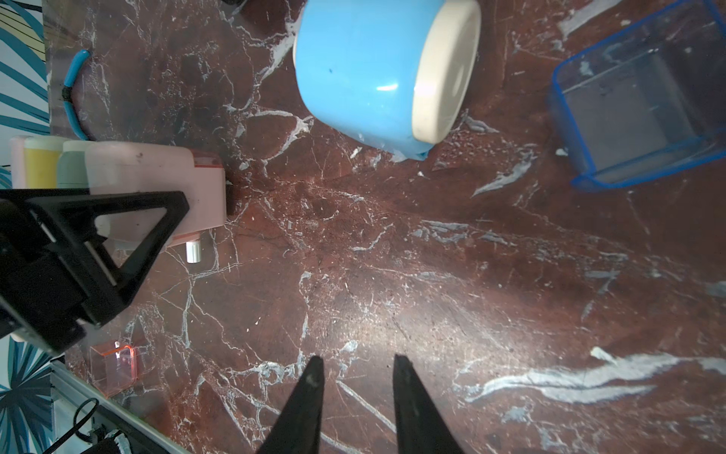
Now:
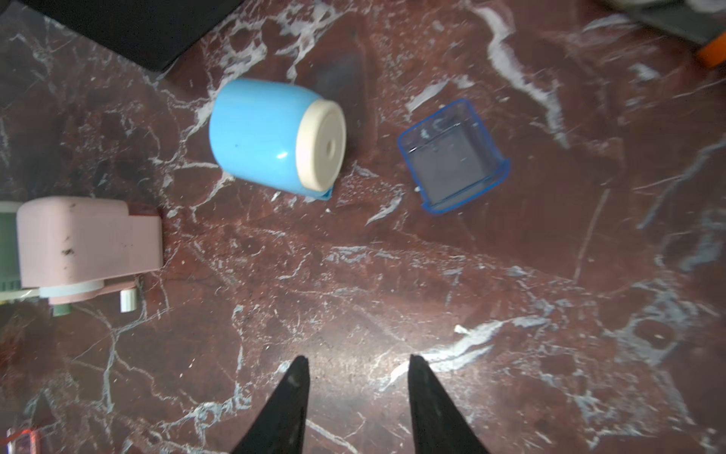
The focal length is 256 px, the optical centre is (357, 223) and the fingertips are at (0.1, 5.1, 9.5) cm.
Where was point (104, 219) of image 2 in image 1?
[169, 168]
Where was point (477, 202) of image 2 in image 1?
[670, 178]
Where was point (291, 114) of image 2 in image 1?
[415, 18]
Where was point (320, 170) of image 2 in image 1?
[442, 111]
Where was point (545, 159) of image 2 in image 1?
out of view
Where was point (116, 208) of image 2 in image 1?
[181, 157]
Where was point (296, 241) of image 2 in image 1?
[376, 209]
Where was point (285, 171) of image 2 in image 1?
[392, 112]
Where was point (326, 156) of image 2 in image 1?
[451, 91]
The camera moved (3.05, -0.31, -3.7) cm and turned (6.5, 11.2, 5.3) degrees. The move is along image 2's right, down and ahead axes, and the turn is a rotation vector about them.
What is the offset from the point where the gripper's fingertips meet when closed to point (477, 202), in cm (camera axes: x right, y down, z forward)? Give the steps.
Same point in image 1: (670, 178)
Lens distortion: small
Corrected for the turn = (670, 178) rotated by (-6.5, -11.2, -5.3) degrees = (562, 192)
Shift in x = 562 - 477 = 85 px
Pixels from centre = 562 - 357 = 205 px
Depth = (focal length * move right - pixels from centre * move ahead) / shift = (256 * 3.05 - 205 * (-3.7)) / 85 = (780.8 - (-758.5)) / 85 = 1539.3 / 85 = 18.1 cm
Right of the camera = (x - centre x) * depth / focal length = (477 - 357) * 18.1 / 256 = 8.5 cm
Down from the camera = (y - centre y) * depth / focal length = (202 - 223) * 18.1 / 256 = -1.5 cm
Offset = (right, down, depth) - fingertips = (8.5, -1.5, 18.1) - (0.1, 5.1, 9.5) = (8.4, -6.6, 8.6) cm
Between the fingers? no
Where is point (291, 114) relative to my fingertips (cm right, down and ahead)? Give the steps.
Same point in image 1: (415, 18)
Lens distortion: small
Corrected for the turn = (415, 18) rotated by (-6.5, -11.2, -5.3) degrees = (346, 63)
Shift in x = 346 - 291 = 55 px
Pixels from centre = 346 - 357 = -11 px
Depth = (focal length * move right - pixels from centre * move ahead) / shift = (256 * 3.05 - (-11) * (-3.7)) / 55 = (780.8 - 40.7) / 55 = 740.1 / 55 = 13.5 cm
Right of the camera: about -3.5 cm
Down from the camera: about -5.4 cm
Offset = (right, down, depth) - fingertips = (-3.5, -5.4, 13.5) - (0.1, 5.1, 9.5) = (-3.6, -10.5, 4.0) cm
Between the fingers? no
